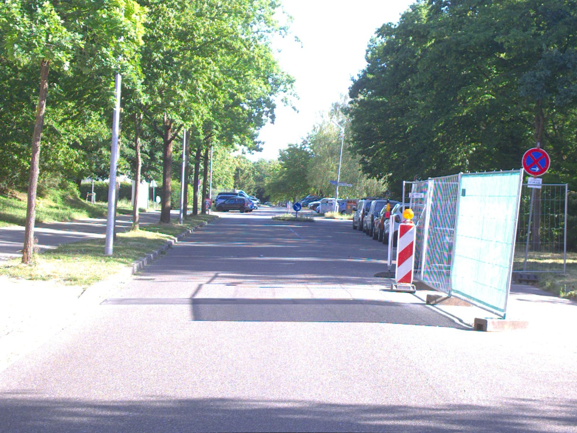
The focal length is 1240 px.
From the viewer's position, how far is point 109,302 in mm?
18316

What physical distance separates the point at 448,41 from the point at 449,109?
7.76 metres

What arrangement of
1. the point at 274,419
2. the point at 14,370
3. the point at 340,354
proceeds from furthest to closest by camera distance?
1. the point at 340,354
2. the point at 14,370
3. the point at 274,419

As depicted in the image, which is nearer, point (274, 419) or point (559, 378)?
point (274, 419)

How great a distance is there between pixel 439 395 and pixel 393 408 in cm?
77

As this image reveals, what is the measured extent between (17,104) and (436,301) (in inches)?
1139

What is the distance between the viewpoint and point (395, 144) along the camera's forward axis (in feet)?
221

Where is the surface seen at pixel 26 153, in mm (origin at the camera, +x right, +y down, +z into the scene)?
(-10480, -2495, 49423)

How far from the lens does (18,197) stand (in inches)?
2393

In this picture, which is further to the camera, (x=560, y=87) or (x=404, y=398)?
(x=560, y=87)

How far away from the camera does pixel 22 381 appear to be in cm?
1040

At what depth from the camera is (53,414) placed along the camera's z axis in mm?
8845

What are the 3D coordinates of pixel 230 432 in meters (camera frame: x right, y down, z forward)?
(-0.39, 1.43, 8.25)

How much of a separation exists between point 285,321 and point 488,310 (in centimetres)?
401

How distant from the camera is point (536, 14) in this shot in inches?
1357

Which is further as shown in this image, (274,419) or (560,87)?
(560,87)

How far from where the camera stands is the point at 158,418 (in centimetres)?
877

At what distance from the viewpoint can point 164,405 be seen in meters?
9.22

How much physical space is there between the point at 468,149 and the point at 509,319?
31.3m

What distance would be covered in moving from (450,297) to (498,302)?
2459 millimetres

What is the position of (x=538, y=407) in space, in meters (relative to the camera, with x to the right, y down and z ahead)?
(1.92, 1.46, 9.52)

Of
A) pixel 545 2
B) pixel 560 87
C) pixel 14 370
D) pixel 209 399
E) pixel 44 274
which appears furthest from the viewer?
pixel 560 87

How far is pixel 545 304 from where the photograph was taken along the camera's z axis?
20589 millimetres
